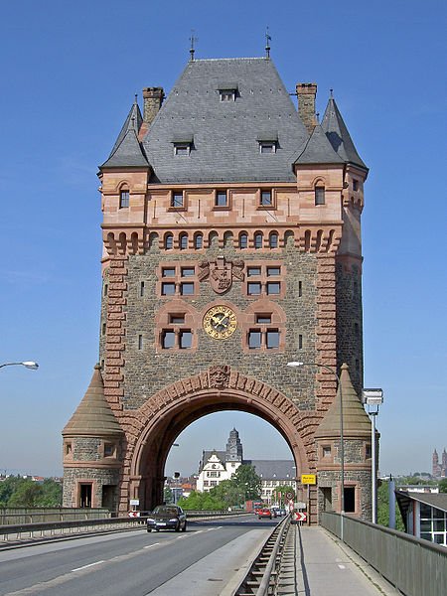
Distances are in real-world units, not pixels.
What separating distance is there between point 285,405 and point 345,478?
18.9ft

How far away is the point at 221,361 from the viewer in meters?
56.8

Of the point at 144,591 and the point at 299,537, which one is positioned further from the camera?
the point at 299,537

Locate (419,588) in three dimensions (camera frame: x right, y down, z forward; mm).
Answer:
(3286, 4867, 15102)

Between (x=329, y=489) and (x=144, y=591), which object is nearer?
(x=144, y=591)

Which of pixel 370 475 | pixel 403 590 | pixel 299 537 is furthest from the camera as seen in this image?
pixel 370 475

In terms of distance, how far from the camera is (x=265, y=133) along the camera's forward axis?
6219 cm

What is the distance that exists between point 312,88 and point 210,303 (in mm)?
19688

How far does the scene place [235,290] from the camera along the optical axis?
190 feet

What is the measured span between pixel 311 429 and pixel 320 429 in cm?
94

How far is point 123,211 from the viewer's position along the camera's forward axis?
59.5m

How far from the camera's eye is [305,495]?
55.7 meters

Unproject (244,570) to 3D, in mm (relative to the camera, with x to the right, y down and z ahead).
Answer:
(519, 6631, 21922)

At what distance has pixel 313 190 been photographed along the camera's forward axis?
58.1m

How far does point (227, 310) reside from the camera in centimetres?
5747

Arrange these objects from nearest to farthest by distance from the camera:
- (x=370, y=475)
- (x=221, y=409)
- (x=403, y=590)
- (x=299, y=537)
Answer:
(x=403, y=590) < (x=299, y=537) < (x=370, y=475) < (x=221, y=409)

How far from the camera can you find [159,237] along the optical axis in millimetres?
59031

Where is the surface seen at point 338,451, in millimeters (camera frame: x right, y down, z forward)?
(6825, 9129, 53625)

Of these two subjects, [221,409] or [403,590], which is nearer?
[403,590]

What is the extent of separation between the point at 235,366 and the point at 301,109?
69.2 feet

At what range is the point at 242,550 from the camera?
31953 millimetres

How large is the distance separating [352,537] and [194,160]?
1399 inches

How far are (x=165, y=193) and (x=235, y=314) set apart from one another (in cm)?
947
